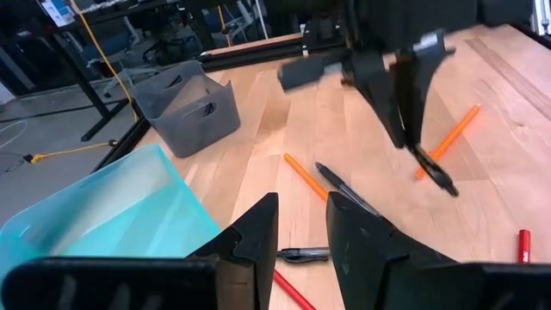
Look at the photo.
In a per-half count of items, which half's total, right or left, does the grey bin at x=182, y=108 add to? Left.
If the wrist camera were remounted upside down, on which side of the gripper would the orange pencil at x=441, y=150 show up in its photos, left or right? Left.
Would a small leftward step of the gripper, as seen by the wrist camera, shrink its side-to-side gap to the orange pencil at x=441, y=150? No.
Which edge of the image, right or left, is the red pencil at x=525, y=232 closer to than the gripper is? Right.
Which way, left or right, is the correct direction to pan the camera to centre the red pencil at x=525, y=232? Right.
